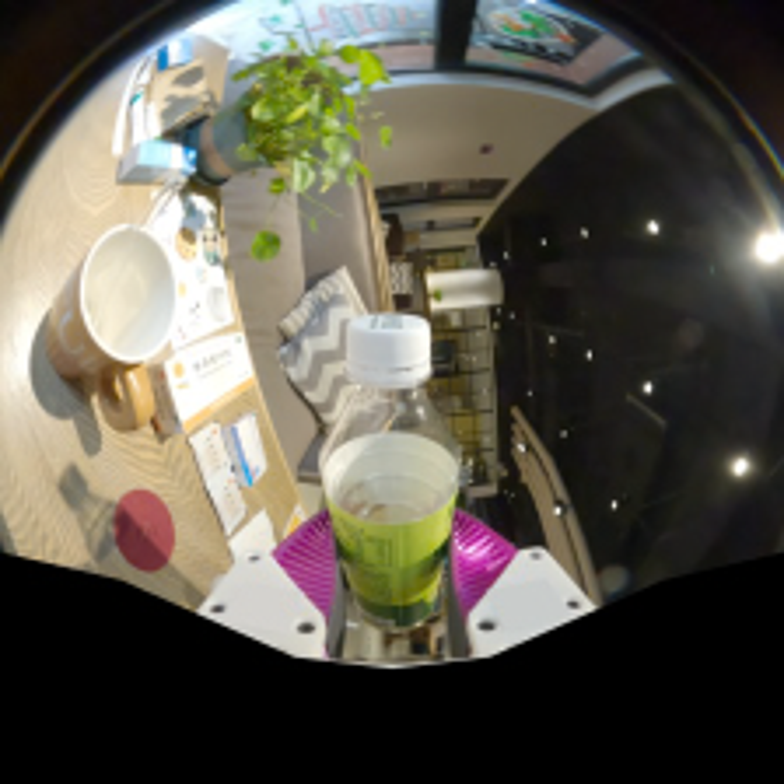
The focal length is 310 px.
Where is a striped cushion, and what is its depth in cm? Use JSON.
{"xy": [313, 362], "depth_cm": 109.2}
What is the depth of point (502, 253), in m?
4.88
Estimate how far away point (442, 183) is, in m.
3.12
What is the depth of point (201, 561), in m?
0.27
